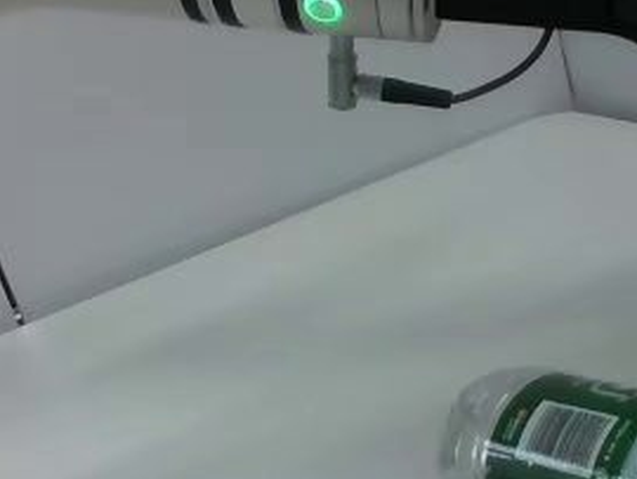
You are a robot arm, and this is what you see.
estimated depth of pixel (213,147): 90.6cm
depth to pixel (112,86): 87.5cm
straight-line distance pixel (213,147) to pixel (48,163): 10.3cm
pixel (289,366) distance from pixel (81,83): 26.3cm
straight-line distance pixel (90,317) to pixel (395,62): 25.7cm
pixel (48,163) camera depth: 87.4cm
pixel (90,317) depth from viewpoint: 85.9cm
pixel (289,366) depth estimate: 69.8cm
